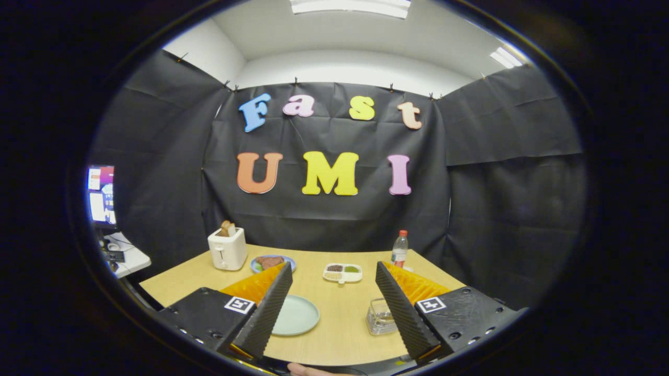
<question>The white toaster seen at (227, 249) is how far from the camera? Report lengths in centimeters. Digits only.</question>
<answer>48.9</answer>
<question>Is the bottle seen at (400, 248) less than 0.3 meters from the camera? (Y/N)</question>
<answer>N</answer>
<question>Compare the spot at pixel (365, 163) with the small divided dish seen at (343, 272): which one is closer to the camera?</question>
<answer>small divided dish seen at (343, 272)</answer>
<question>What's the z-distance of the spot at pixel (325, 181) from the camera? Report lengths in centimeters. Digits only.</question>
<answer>106.1</answer>
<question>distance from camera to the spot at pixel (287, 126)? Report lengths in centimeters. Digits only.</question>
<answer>103.1</answer>
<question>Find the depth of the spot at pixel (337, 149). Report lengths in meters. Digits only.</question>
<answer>1.071</answer>
